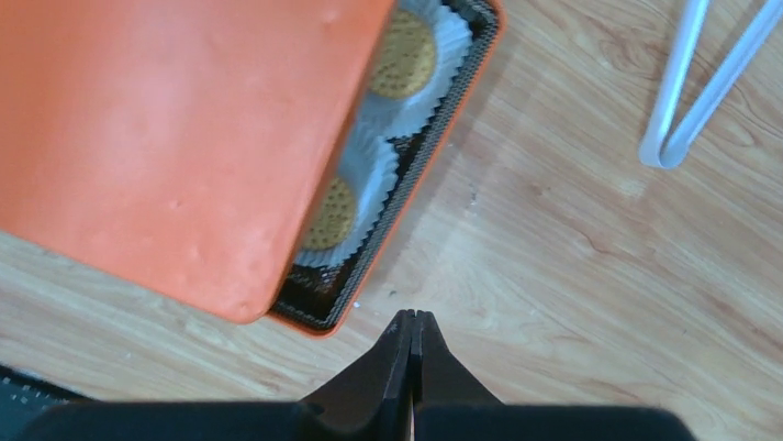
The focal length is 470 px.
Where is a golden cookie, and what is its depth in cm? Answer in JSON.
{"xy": [331, 228], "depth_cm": 28.7}
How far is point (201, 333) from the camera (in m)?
0.307
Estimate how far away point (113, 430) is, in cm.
3.3
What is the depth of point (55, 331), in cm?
29.6
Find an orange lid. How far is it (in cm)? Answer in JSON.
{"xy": [166, 107], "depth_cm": 21.1}
